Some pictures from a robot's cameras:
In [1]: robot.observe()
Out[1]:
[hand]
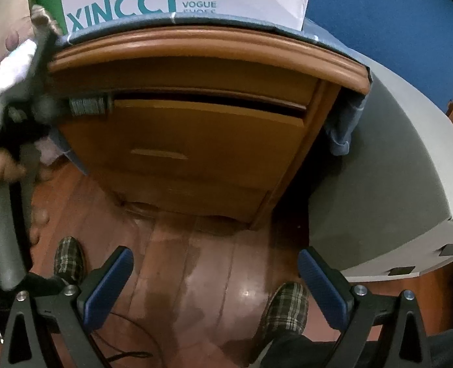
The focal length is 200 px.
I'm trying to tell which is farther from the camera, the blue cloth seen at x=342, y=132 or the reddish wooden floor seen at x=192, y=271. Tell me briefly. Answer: I'd go with the reddish wooden floor.
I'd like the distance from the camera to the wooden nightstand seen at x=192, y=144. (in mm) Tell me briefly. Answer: The camera is 303 millimeters from the wooden nightstand seen at x=192, y=144.
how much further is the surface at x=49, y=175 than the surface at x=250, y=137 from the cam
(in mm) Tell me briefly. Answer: Around 297 millimeters, I think.
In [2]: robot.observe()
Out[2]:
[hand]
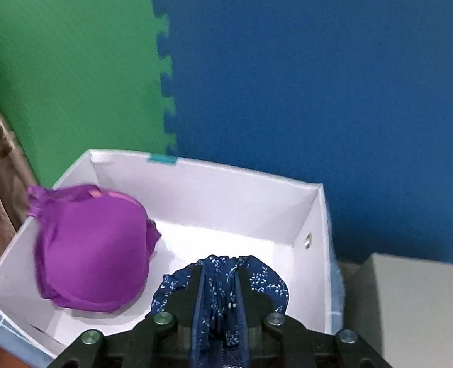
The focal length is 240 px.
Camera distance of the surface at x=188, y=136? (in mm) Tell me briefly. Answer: Roughly 432 millimeters from the viewpoint.
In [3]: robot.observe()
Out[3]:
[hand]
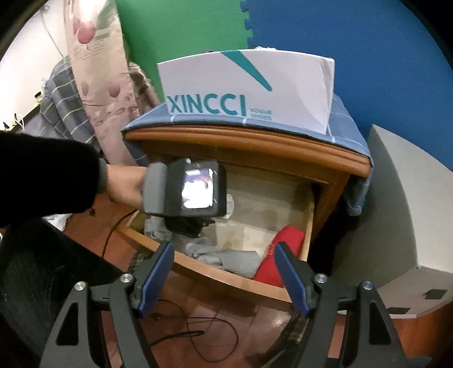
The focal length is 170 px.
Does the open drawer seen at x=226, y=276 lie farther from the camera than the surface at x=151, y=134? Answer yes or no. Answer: No.
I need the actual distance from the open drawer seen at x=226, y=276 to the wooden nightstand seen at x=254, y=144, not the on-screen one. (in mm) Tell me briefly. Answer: Around 178 millimeters.
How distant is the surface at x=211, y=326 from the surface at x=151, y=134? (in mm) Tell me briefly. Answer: I'd say 556 millimeters.
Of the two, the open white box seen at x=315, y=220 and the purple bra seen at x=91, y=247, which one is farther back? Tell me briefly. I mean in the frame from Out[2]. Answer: The more distant is the open white box.
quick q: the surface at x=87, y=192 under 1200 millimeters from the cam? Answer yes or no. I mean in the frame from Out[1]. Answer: Yes.
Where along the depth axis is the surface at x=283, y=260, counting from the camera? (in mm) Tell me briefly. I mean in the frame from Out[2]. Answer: Roughly 296 millimeters.
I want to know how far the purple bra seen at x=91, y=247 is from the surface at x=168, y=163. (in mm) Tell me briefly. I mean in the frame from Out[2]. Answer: Approximately 126 millimeters.
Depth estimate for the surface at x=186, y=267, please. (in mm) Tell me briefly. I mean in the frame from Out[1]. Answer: That's 467 millimeters.
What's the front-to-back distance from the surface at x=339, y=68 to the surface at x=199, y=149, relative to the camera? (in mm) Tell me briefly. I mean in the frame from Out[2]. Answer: 154 millimeters more distance.
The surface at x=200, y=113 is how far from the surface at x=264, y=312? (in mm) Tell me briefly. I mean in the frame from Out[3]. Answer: Close to 566 millimeters.
